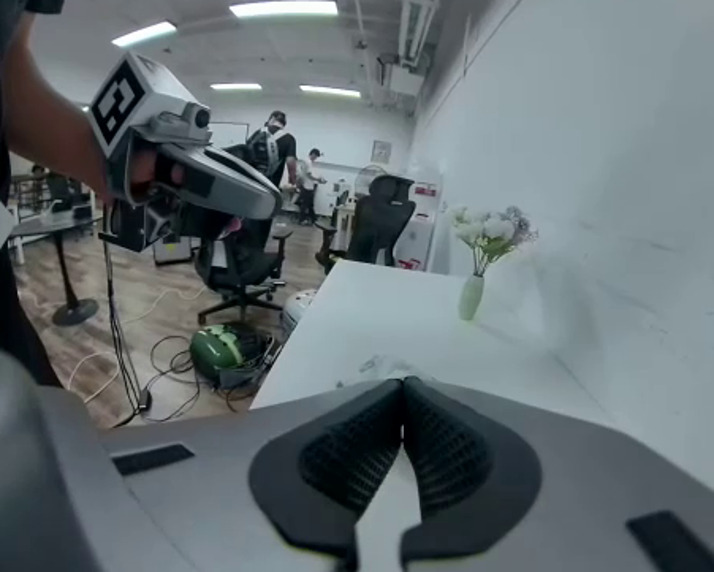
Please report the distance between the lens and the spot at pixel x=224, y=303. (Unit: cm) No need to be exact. 190cm
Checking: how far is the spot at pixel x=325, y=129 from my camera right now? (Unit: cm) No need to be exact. 461cm
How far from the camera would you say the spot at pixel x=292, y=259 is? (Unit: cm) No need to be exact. 334cm
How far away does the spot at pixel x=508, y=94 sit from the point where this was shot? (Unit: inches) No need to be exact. 31in
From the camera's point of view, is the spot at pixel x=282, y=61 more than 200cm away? Yes
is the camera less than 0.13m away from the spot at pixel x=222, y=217 No
